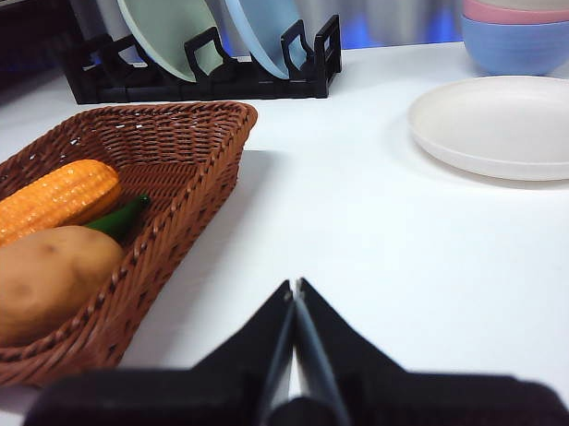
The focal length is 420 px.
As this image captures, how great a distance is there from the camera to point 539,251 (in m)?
0.27

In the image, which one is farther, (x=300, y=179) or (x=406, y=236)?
(x=300, y=179)

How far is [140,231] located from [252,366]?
10.74 inches

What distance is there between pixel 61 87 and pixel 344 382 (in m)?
0.83

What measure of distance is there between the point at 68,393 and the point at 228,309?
222 millimetres

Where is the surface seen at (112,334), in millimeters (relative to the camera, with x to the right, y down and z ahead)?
(-95, 67, 233)

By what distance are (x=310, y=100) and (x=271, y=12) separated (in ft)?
0.50

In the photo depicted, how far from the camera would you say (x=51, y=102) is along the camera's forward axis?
689 millimetres

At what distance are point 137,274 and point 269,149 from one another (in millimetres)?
261

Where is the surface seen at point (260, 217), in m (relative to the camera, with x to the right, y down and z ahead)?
(-0.021, 0.004, 0.352)

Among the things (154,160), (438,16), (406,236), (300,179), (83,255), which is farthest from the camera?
(438,16)

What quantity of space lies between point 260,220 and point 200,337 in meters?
0.12

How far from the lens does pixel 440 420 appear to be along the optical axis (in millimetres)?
54

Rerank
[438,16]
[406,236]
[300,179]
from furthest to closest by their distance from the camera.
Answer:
[438,16] → [300,179] → [406,236]

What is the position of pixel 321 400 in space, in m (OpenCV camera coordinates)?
(0.008, 0.038, 0.084)

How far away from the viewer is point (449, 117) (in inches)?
17.18

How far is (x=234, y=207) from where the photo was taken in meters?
0.37

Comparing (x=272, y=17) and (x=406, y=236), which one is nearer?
(x=406, y=236)

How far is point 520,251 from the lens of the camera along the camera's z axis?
0.28 meters

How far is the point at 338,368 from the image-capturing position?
3.15 inches

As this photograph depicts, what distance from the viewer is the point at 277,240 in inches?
12.71

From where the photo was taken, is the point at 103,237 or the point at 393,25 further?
the point at 393,25

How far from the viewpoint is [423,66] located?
0.60 m
